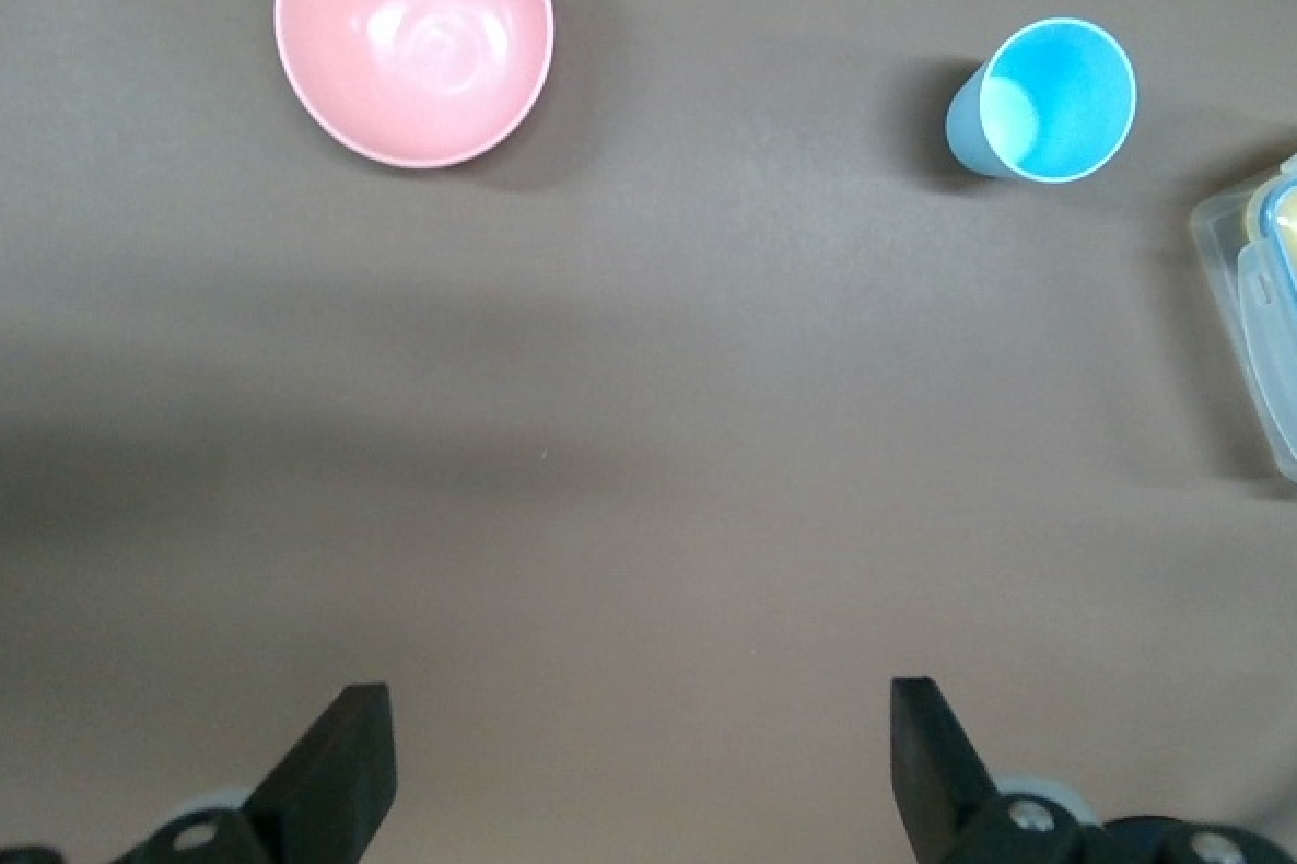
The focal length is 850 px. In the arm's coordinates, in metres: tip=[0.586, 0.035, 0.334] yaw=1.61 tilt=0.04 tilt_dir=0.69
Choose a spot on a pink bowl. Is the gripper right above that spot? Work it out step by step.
Pink bowl: at (412, 12)
Going straight down, the gripper lands at: (662, 400)
Gap right in the picture ≈ -0.129 m
Gap up in the picture ≈ 0.212 m
Picture right, in the arm's axes = (cos(yaw), sin(yaw)) = (cos(1.61), sin(1.61)) = (-0.039, 0.999)
Picture up, in the arm's axes = (-sin(yaw), cos(yaw)) = (-0.999, -0.039)
Move = gap right · picture right + gap up · picture up = -0.129 · (-0.039, 0.999) + 0.212 · (-0.999, -0.039) = (-0.207, -0.137) m
Target = tip + move = (0.586, 0.035) + (-0.207, -0.137) = (0.379, -0.102) m
Distance to move = √((-0.207)² + (-0.137)²) = 0.248 m
Lined up (within 0.02 m)? 0.248 ≥ 0.02, so no
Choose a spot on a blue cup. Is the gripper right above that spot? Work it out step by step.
Blue cup: at (1042, 114)
Going straight down, the gripper lands at: (662, 400)
Gap right in the picture ≈ 0.215 m
Gap up in the picture ≈ 0.160 m
Picture right, in the arm's axes = (cos(yaw), sin(yaw)) = (cos(1.61), sin(1.61)) = (-0.039, 0.999)
Picture up, in the arm's axes = (-sin(yaw), cos(yaw)) = (-0.999, -0.039)
Move = gap right · picture right + gap up · picture up = 0.215 · (-0.039, 0.999) + 0.160 · (-0.999, -0.039) = (-0.168, 0.209) m
Target = tip + move = (0.586, 0.035) + (-0.168, 0.209) = (0.418, 0.244) m
Distance to move = √((-0.168)² + 0.209²) = 0.268 m
Lined up (within 0.02 m)? 0.268 ≥ 0.02, so no
